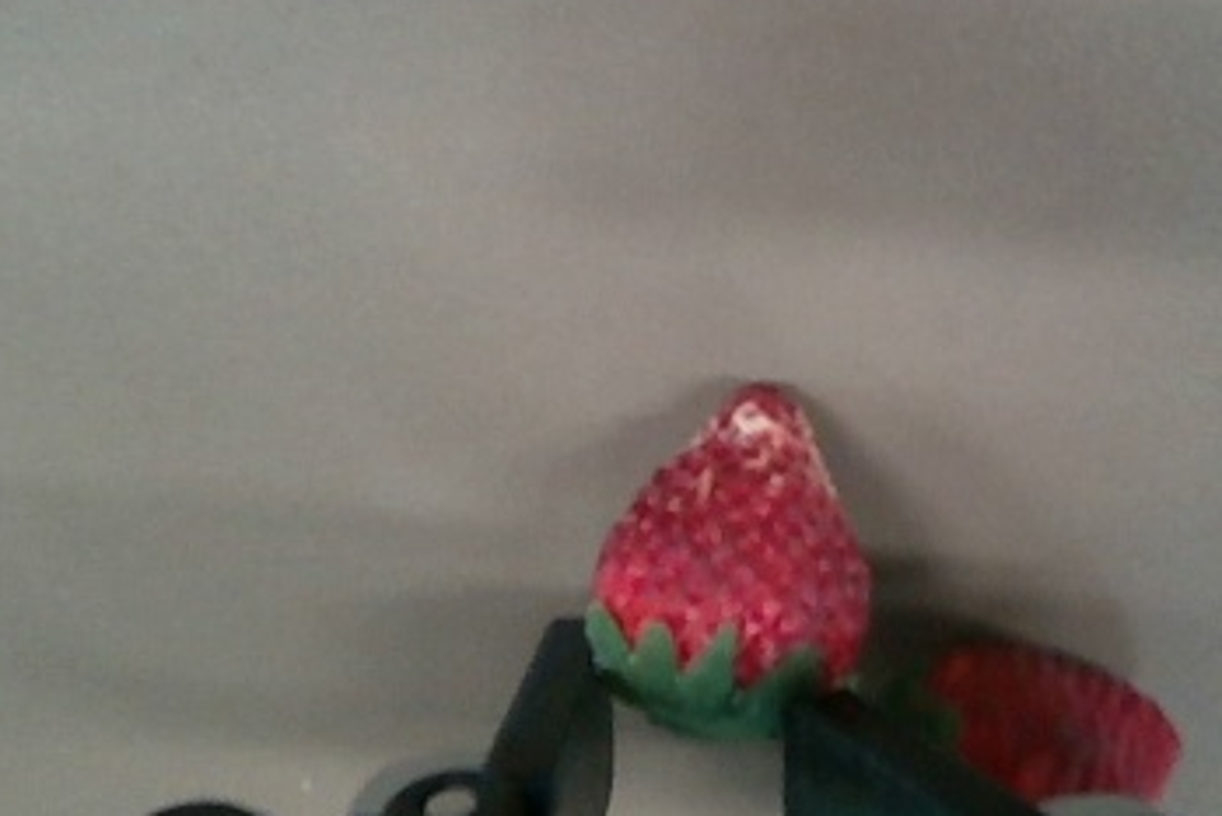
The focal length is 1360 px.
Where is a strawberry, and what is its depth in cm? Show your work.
Pixel: (726, 611)
Endpoints: (631, 697), (834, 494)
Size in pixels = sqrt((834 - 631)^2 + (697 - 494)^2) = 287 px
Actual size ≈ 3.1 cm
Distance = focal length * actual size / size in pixels = 1360 * 3.1 / 287 = 14.7 cm
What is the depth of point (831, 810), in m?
0.14
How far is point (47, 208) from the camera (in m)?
0.15
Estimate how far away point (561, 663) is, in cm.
14.5
